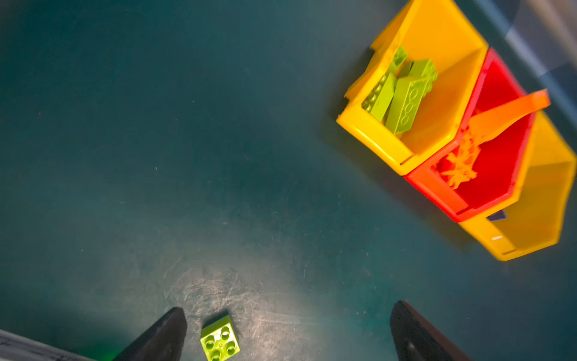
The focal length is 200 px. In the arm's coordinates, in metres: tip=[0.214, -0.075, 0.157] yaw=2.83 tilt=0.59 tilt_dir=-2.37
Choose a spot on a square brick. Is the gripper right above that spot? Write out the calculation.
Square brick: pixel (220, 342)
Spot straight below the gripper: (244, 246)
Offset right in the image ≈ -0.026 m
Offset up in the image ≈ -0.085 m
Image right, in the arm's axes = (cos(yaw), sin(yaw)) = (cos(2.83), sin(2.83)) = (-0.952, 0.307)
Image up, in the arm's axes = (-sin(yaw), cos(yaw)) = (-0.307, -0.952)
Move = offset right × image right + offset up × image up = -0.026 × (-0.952, 0.307) + (-0.085) × (-0.307, -0.952) = (0.051, 0.073) m
New position = tip + move = (0.214, -0.075) + (0.051, 0.073) = (0.265, -0.002) m
Length of the move = √(0.051² + 0.073²) = 0.089 m
Lined up (within 0.02 m)? 0.089 ≥ 0.02, so no
